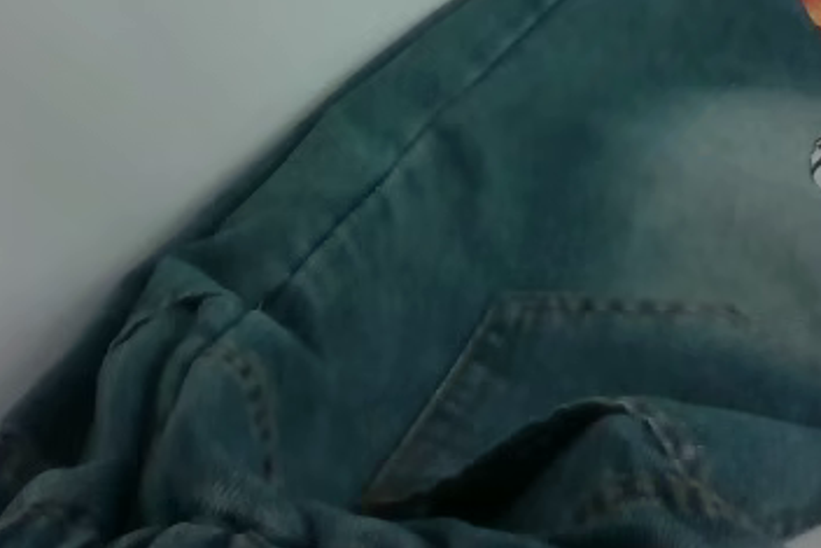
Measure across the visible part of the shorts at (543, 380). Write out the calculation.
Physical size ≈ 17.6 cm
Edges: (225, 189), (801, 535)
Size in the image = √((801 - 225)² + (535 - 189)²) = 672 px
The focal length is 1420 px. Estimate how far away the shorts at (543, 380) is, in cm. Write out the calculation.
Distance = focal length · physical size / size in the image = 1420 · 17.6 / 672 = 37.2 cm
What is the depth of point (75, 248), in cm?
37.2
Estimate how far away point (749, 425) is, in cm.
37.0
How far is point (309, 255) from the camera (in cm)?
36.8
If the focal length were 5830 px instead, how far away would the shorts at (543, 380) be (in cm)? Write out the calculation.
Distance = focal length · physical size / size in the image = 5830 · 17.6 / 672 = 152.7 cm
